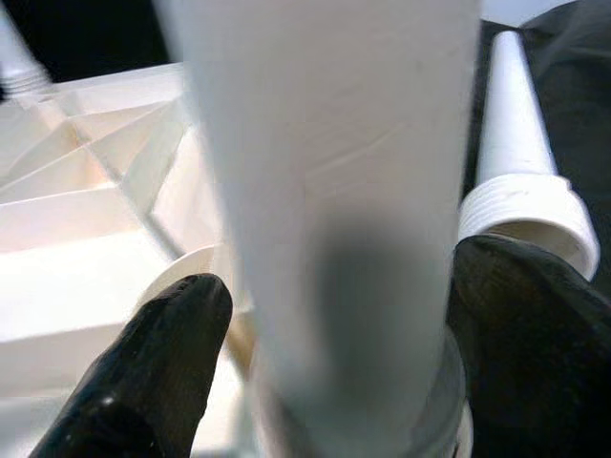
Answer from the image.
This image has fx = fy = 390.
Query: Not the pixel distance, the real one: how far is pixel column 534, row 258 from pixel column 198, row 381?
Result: 6.9cm
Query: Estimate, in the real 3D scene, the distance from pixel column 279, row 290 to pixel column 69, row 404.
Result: 3.6cm
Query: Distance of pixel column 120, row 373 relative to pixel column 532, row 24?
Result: 59.7cm
